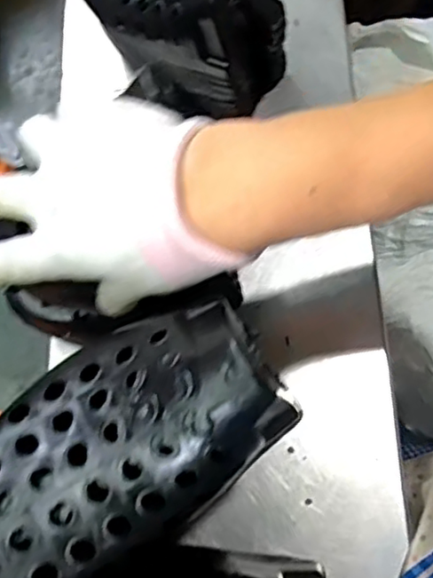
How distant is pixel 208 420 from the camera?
223 millimetres

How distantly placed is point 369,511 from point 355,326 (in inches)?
4.81

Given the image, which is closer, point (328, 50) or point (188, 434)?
point (188, 434)

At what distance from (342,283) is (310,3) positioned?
0.843 ft

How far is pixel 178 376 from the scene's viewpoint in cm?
23.4

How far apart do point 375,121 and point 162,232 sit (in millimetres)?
95

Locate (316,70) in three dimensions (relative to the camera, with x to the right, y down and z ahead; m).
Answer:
(0.083, -0.181, 0.499)

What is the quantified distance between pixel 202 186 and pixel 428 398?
51.3 cm

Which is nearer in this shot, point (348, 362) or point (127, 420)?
point (127, 420)

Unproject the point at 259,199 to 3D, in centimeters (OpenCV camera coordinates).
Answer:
(1.7, -3.5, 24.0)

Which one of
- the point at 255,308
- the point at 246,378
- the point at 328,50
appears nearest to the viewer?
the point at 246,378

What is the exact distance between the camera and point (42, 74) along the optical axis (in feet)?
1.789

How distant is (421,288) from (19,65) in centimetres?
42.9

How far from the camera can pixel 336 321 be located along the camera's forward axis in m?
0.431

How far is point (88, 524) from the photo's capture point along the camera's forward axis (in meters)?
0.234

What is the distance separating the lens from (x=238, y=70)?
401 millimetres

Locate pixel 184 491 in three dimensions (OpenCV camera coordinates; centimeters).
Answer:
(-1.2, 7.7, 23.7)

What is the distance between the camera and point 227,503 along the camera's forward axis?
0.406 meters

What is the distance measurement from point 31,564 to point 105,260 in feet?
0.394

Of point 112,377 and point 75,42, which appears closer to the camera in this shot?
point 112,377

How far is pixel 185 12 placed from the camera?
36.6 centimetres

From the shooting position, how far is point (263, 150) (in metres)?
0.239

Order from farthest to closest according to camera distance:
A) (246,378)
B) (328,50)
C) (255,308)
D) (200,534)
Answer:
(328,50), (255,308), (200,534), (246,378)
